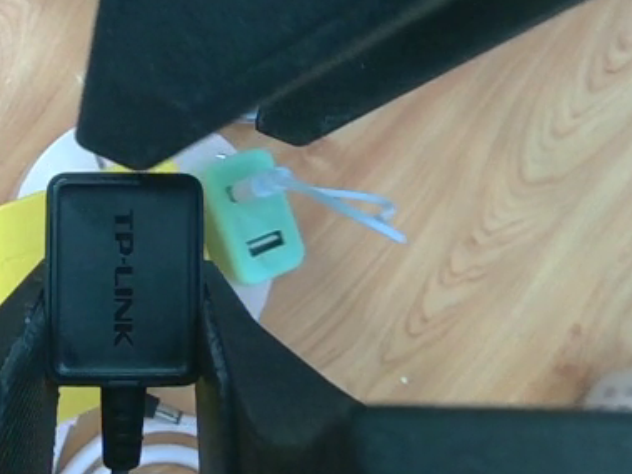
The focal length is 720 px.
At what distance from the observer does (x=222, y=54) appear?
86 millimetres

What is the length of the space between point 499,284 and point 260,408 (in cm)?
30.6

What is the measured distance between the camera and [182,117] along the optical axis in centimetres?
9.1

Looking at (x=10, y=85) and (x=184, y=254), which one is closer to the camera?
(x=184, y=254)

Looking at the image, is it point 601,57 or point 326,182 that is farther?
point 601,57

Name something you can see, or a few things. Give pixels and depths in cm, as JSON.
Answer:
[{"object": "TP-LINK adapter", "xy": [124, 277], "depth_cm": 11.2}]

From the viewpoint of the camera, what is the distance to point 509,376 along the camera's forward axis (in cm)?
37.0

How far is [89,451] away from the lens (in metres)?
0.26

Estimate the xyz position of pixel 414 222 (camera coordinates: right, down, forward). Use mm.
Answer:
(43, -7, 348)

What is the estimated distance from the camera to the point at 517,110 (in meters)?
0.38

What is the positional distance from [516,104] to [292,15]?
31.9 cm

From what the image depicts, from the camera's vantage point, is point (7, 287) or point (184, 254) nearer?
point (184, 254)

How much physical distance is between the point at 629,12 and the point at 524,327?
0.611 feet

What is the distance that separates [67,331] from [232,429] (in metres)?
0.05

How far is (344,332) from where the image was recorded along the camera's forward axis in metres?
0.33

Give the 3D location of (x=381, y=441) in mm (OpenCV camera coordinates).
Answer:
(3, 10, 36)

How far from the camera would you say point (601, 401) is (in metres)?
0.37

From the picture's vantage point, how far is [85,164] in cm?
24.3
